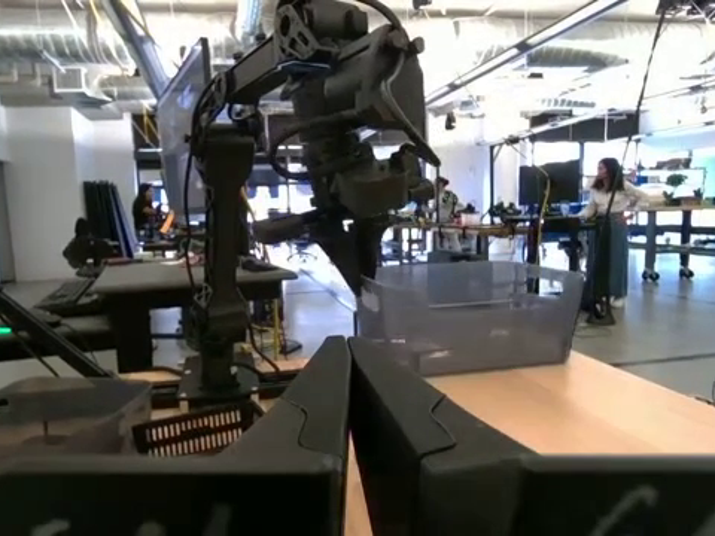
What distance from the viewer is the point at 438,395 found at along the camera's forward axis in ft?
0.257

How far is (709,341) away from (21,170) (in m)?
6.333

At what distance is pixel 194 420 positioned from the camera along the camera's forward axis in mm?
580

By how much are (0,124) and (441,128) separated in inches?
186.53

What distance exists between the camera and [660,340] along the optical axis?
12.296 feet

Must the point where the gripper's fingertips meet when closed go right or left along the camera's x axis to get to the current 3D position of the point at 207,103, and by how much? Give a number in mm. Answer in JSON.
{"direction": "left", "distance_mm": 189}

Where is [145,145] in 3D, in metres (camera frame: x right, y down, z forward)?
(-2.354, -1.365, 5.127)

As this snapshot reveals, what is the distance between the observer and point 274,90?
540 millimetres

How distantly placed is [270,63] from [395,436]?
488 millimetres

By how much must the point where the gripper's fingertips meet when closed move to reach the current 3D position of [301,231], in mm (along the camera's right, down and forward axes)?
(-50, -52, 326)

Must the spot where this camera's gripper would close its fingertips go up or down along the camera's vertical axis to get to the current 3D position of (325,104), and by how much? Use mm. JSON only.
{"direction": "up", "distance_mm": 161}

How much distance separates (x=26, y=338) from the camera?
684mm

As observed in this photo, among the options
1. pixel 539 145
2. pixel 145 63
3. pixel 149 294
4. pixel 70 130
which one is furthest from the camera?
pixel 539 145

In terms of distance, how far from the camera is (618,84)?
17.708 feet

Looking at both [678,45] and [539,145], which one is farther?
[539,145]

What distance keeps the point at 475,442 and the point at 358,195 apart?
14.34 inches

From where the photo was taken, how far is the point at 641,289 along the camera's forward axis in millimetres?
5360

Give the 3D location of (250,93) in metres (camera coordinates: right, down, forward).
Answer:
(-0.124, -0.203, 0.550)

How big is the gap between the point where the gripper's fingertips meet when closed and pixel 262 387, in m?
0.681

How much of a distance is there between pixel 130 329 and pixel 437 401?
106.6cm

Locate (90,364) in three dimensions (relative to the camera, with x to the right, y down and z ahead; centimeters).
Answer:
(-40.2, 14.4, 68.4)

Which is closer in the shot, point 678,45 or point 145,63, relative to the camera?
point 145,63

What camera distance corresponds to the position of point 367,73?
37.1 centimetres

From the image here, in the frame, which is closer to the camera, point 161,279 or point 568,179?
point 161,279

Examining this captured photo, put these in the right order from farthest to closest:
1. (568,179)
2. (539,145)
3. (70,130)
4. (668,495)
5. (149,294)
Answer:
(539,145)
(70,130)
(568,179)
(149,294)
(668,495)

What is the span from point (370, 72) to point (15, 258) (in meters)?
5.741

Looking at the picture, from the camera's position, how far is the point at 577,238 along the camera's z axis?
4211 millimetres
